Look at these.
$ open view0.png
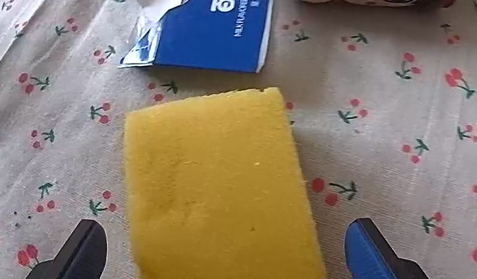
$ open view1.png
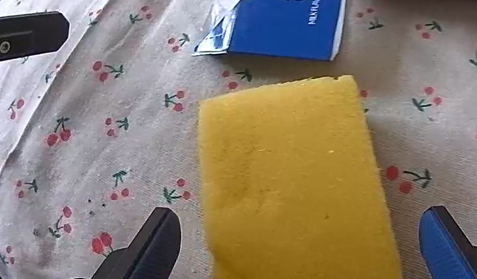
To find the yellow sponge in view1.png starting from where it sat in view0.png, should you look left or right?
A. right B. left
A. right
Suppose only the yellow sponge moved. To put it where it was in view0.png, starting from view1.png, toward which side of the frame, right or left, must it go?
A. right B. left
B. left
